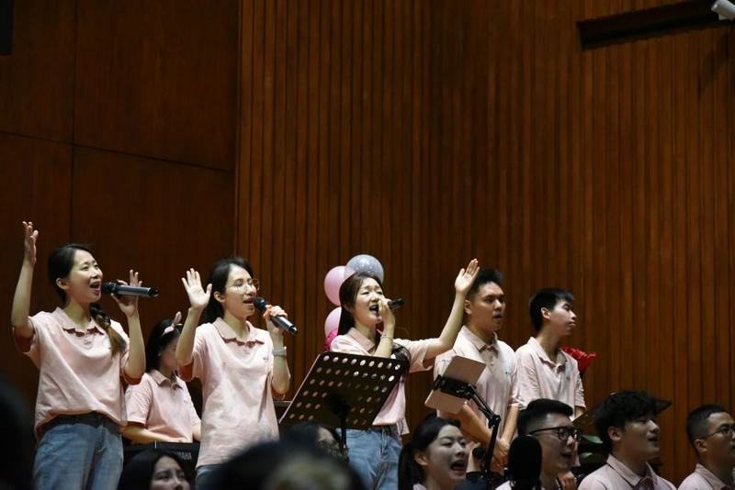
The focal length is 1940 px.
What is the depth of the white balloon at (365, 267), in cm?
1104.7
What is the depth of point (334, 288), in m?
11.37
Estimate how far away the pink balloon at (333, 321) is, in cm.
1074.5
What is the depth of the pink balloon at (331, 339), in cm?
993.6
